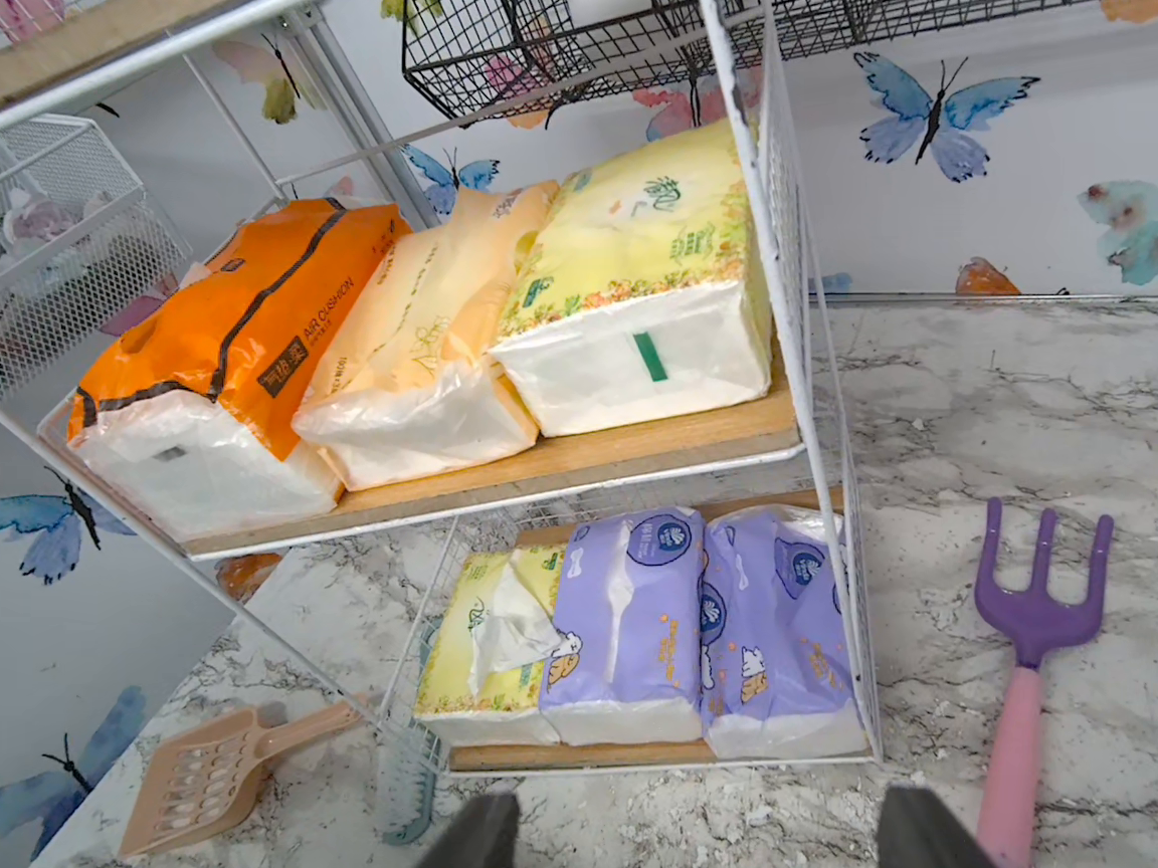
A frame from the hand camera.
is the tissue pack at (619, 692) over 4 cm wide yes
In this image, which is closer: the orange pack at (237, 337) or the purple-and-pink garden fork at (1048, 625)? orange pack
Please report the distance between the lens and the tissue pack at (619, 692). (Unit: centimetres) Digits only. 39.5
